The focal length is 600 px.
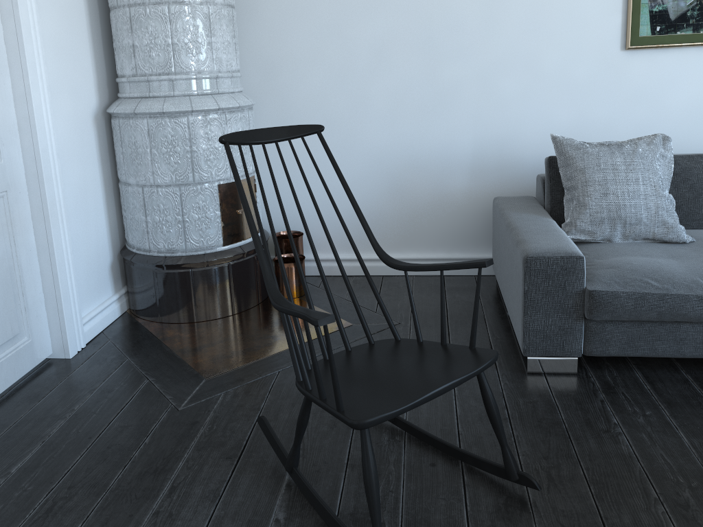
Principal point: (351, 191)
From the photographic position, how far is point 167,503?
5.61 feet

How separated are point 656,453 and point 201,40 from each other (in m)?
2.41

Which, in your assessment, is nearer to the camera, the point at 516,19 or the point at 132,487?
the point at 132,487

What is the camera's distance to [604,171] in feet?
8.64

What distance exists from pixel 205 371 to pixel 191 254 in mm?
643

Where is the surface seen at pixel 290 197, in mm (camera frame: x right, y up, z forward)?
(-354, -34, 3482)

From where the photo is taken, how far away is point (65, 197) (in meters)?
2.66

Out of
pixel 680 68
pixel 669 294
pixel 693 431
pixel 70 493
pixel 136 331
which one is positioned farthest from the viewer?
pixel 680 68

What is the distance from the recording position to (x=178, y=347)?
268 centimetres

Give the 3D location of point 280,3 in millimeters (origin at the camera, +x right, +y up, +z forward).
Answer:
(-384, 1014, 3266)

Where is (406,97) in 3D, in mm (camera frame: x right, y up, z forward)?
(297, 510, 3291)

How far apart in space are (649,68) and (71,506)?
3124 millimetres

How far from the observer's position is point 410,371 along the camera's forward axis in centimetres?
163

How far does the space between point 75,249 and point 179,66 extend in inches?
37.5

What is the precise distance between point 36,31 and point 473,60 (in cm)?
207

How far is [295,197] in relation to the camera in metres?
1.96

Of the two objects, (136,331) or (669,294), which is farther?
(136,331)

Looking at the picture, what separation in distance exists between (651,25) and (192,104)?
7.61 feet

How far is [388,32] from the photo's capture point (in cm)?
323

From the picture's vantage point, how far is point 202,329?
9.38 feet

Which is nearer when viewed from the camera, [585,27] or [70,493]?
[70,493]

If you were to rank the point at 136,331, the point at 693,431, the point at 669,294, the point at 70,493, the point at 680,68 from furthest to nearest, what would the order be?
the point at 680,68, the point at 136,331, the point at 669,294, the point at 693,431, the point at 70,493

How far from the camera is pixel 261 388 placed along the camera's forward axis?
7.56 ft
